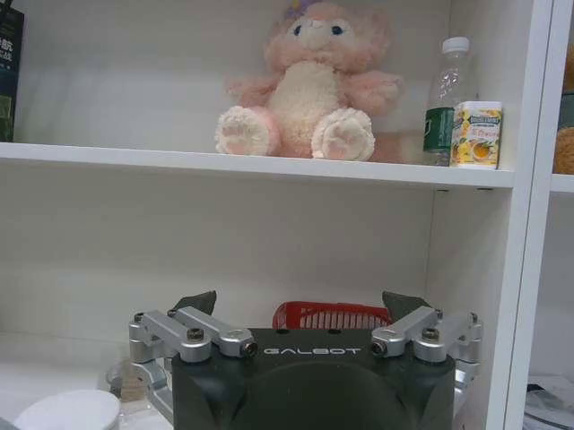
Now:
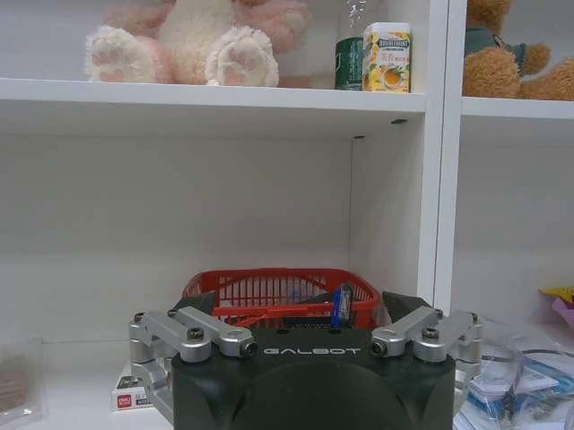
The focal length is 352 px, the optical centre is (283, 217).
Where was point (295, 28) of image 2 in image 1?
[390, 97]
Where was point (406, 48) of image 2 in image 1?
[497, 125]
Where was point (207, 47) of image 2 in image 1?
[312, 117]
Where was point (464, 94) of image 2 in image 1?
[554, 171]
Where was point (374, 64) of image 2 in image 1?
[464, 138]
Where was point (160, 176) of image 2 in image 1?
[257, 214]
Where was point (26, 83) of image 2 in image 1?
[177, 155]
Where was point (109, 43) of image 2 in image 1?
[238, 121]
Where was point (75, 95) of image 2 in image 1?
[212, 165]
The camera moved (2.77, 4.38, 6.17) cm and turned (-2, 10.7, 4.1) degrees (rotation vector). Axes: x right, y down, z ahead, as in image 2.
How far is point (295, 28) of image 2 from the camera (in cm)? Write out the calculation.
In image 1: (390, 97)
Lens distortion: small
Corrected for the turn = (390, 97) rotated by (2, -10.7, -4.1) degrees = (313, 83)
Shift in y = 83 - 28 = 55 px
Pixels from centre = 83 - 217 = -134 px
Depth = (focal length × move down - pixels from centre × move ahead) / shift = (352 × 4.38 - (-134) × 6.17) / 55 = (1541.76 - (-826.78)) / 55 = 2368.54 / 55 = 43.1 cm
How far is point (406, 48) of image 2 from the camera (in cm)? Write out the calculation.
In image 1: (497, 125)
Lens distortion: small
Corrected for the turn = (497, 125) rotated by (2, -10.7, -4.1) degrees = (410, 109)
Shift in y = 109 - 48 = 61 px
Pixels from centre = 109 - 217 = -108 px
Depth = (focal length × move down - pixels from centre × move ahead) / shift = (352 × 4.38 - (-108) × 6.17) / 61 = (1541.76 - (-666.36)) / 61 = 2208.12 / 61 = 36.2 cm
